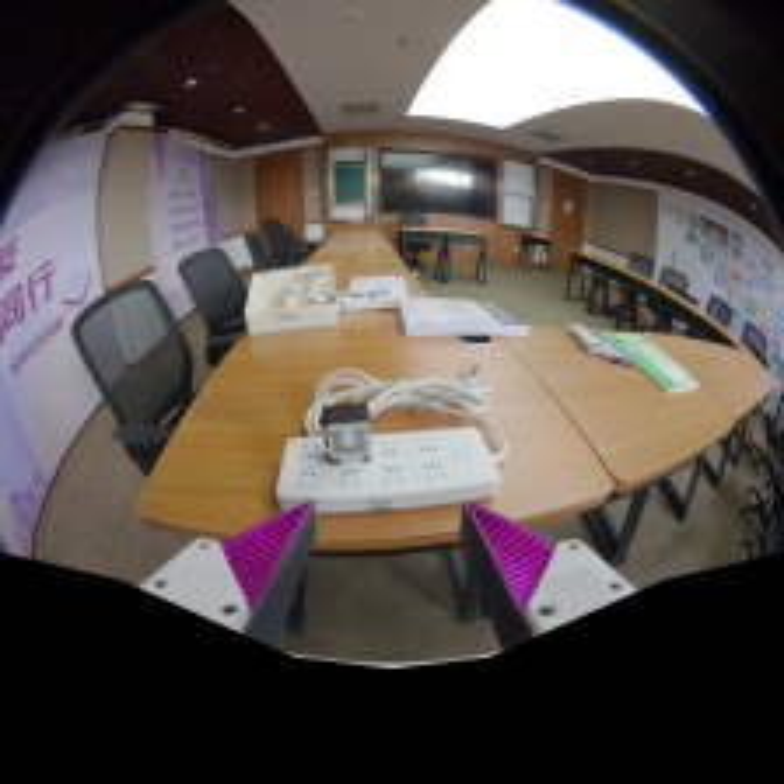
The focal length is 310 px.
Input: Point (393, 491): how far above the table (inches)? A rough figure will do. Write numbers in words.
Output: One inch.
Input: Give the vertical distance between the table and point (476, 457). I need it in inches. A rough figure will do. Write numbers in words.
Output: One inch.
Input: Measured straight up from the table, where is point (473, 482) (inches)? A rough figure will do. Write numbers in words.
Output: One inch.
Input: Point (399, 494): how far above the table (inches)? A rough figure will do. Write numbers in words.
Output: One inch.
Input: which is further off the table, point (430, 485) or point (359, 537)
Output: Point (430, 485).
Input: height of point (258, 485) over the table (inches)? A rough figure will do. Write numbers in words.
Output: Zero inches.
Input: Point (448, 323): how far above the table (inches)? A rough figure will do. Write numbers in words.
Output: One inch.
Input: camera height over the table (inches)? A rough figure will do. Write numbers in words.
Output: Ten inches.
